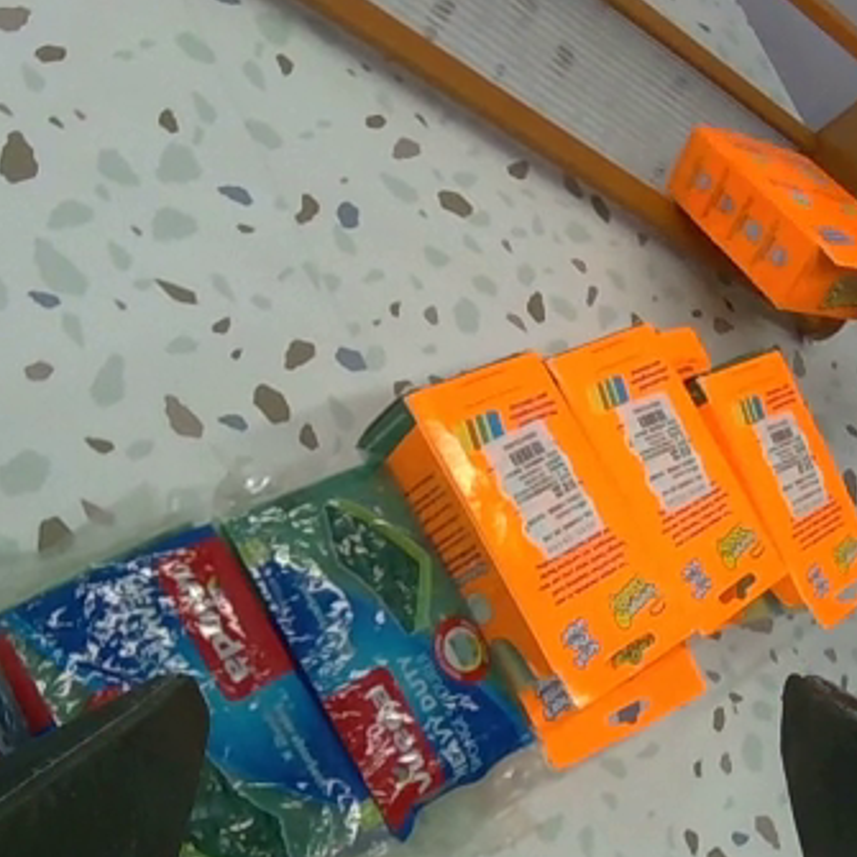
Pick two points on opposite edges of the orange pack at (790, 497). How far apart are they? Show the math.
True span ~ 13.1 cm
Opposite edges: (726, 366), (846, 612)
Span in the image = sqrt((846 - 726)**2 + (612 - 366)**2) = 274 px
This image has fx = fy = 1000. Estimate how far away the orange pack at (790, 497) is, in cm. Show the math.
Distance from the camera = focal length * true span / span in the image = 1000 * 13.1 / 274 = 47.8 cm
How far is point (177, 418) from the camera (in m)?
0.403
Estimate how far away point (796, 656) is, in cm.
57.8
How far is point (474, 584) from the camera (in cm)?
37.1
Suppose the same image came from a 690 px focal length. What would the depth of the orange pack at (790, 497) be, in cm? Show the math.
Distance from the camera = focal length * true span / span in the image = 690 * 13.1 / 274 = 33.0 cm
